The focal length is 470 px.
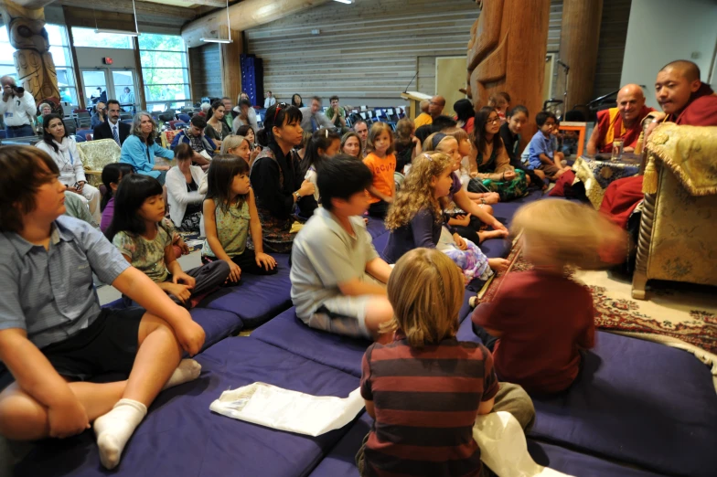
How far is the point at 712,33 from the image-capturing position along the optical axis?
664 centimetres

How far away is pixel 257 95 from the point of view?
14008 millimetres

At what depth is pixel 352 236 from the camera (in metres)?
2.01

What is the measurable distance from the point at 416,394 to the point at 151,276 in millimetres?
1659

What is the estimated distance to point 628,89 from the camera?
12.1ft

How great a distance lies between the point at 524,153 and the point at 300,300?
4.05 metres

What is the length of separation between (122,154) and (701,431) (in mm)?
5136

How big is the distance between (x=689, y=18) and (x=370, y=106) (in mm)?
6791

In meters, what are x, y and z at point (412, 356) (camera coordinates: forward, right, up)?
(1.10, 0.13, -0.28)

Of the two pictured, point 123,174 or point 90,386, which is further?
point 123,174

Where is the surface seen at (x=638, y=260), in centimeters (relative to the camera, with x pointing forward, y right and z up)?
(256, 153, -12)

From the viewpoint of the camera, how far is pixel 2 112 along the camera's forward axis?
698 cm

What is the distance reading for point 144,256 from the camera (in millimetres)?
2236

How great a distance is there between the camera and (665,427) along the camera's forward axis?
1.50 meters

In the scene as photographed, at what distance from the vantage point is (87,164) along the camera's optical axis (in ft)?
16.5

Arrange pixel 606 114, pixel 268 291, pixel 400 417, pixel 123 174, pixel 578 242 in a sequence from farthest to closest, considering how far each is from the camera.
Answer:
pixel 606 114
pixel 123 174
pixel 268 291
pixel 578 242
pixel 400 417

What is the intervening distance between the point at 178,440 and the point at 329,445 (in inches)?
18.3

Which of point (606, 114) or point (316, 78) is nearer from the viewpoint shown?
point (606, 114)

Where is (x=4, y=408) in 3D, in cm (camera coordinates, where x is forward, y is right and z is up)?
(134, -101, -49)

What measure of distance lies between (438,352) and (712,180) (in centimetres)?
193

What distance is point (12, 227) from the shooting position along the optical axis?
4.76 ft

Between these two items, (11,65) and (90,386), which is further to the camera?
(11,65)

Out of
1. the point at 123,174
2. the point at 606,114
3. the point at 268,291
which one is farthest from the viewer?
the point at 606,114
